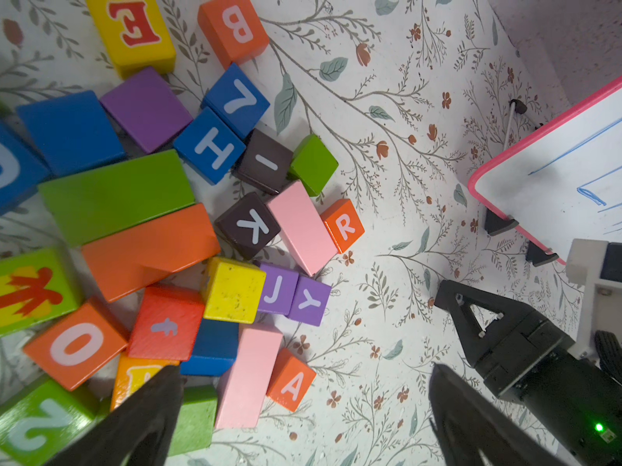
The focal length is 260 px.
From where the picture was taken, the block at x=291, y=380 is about 7 inches away.
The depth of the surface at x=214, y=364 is 6 inches.
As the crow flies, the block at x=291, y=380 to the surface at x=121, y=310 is 5 inches.
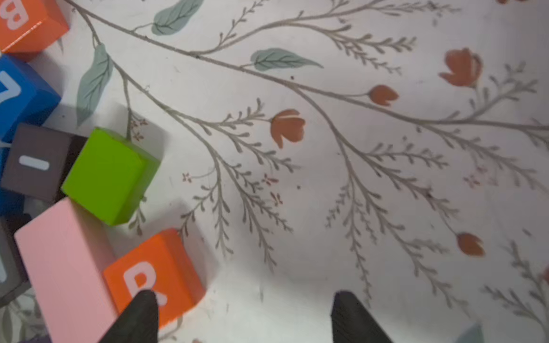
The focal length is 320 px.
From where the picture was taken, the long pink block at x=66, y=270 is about 5 inches away.
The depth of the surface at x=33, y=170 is 5 inches.
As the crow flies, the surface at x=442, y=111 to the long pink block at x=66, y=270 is 7 inches.
